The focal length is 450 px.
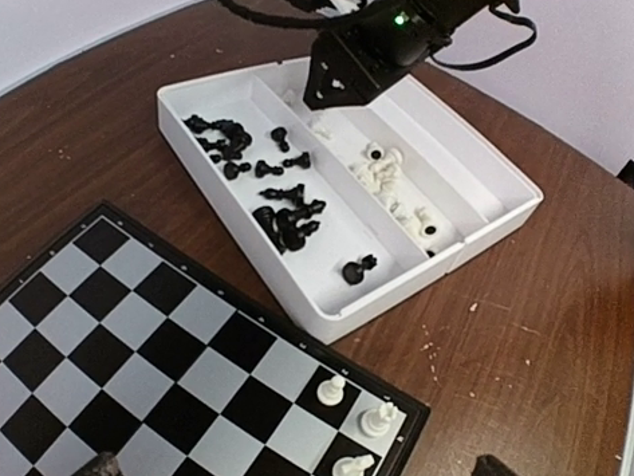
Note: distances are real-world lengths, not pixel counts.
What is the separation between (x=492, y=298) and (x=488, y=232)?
0.183 ft

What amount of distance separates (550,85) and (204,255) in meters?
0.562

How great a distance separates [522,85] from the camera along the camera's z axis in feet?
2.014

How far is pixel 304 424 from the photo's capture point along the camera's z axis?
0.249 meters

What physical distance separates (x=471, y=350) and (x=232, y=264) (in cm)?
19.2

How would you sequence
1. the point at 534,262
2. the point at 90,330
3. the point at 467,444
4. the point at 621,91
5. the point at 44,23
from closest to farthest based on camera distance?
the point at 90,330
the point at 467,444
the point at 534,262
the point at 44,23
the point at 621,91

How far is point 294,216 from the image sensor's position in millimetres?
354

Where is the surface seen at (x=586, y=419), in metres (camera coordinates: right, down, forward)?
(0.221, 0.144, 0.303)

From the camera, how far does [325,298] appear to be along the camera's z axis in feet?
1.055

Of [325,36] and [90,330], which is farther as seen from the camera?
[325,36]

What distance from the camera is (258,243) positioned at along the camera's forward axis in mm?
307

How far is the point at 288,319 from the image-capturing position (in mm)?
307

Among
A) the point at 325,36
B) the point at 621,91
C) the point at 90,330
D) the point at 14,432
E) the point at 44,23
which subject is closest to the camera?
the point at 14,432

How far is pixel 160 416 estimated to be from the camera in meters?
0.232

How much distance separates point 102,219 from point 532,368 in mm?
354

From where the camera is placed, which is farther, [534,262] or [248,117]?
[248,117]

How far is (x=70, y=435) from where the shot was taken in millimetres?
212

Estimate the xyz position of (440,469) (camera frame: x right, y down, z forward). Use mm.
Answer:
(82, 150, 261)

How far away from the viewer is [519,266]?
0.392 meters

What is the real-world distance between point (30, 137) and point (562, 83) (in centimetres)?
68.6

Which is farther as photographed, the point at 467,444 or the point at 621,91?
the point at 621,91

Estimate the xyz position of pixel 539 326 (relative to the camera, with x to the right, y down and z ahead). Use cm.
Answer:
(19.3, 7.5, 35.3)

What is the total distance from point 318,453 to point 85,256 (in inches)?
8.00
